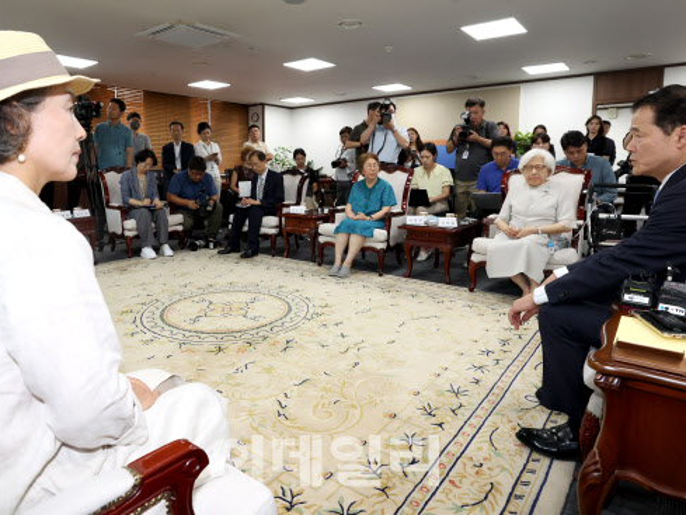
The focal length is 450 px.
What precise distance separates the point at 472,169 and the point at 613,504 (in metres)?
4.41

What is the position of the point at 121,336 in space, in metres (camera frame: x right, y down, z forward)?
(-1.46, 0.52, 2.91)

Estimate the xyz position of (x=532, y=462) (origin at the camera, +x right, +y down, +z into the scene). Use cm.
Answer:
(72, 78, 175)

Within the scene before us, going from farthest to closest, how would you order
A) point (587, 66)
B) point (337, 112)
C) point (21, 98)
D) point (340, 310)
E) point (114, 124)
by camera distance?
point (337, 112), point (587, 66), point (114, 124), point (340, 310), point (21, 98)

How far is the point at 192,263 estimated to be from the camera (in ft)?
16.9

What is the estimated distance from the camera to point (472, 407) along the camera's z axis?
83.7 inches

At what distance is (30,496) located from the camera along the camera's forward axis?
2.54 feet

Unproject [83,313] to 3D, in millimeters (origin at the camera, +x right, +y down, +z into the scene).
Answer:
(-422, 91, 718)

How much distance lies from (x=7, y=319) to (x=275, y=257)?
4.81 metres

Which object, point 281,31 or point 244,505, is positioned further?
point 281,31

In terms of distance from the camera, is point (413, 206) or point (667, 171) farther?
point (413, 206)

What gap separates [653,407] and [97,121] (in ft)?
34.9

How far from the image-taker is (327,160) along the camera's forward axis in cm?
1346

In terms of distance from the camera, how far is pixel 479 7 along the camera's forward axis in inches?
201

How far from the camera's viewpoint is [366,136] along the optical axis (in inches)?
221

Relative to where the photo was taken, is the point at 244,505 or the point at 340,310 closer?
the point at 244,505

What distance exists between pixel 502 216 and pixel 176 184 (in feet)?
13.8

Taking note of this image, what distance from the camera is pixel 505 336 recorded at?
3010 mm

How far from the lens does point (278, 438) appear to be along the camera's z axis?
6.13 ft

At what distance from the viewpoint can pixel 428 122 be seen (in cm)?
1093

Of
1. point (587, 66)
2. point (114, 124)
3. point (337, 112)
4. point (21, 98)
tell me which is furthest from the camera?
point (337, 112)

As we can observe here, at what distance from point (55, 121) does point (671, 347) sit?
4.73 feet

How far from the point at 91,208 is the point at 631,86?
9404 mm
